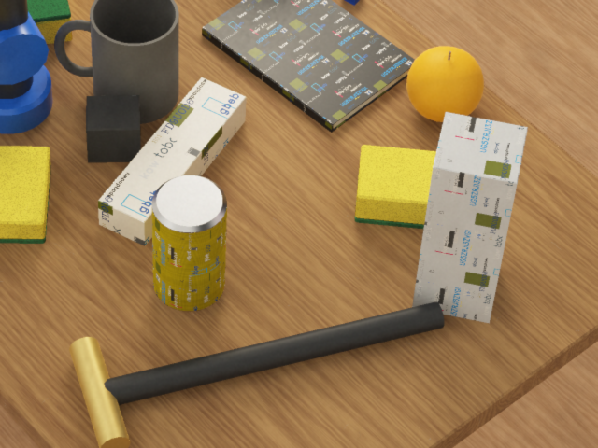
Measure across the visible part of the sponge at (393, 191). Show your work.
Actual span ≈ 7.4 cm
Endpoints: (391, 224), (398, 148)
Span in pixels = √((398 - 391)² + (224 - 148)²) = 76 px
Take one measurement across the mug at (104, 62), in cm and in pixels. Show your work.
Actual span ≈ 12.0 cm
Endpoints: (59, 62), (177, 62)
Span in pixels = 177 - 59 = 118 px
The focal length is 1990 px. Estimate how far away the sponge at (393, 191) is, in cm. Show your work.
Depth = focal length · actual span / span in pixels = 1990 · 7.4 / 76 = 193.8 cm
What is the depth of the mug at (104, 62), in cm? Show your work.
Depth = focal length · actual span / span in pixels = 1990 · 12.0 / 118 = 202.4 cm
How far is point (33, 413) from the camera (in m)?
1.74
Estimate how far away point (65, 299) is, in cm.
181.9
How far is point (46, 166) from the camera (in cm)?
187.9
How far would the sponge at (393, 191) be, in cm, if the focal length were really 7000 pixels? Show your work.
Depth = focal length · actual span / span in pixels = 7000 · 7.4 / 76 = 681.6 cm
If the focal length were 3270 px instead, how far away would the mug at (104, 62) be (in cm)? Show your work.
Depth = focal length · actual span / span in pixels = 3270 · 12.0 / 118 = 332.5 cm
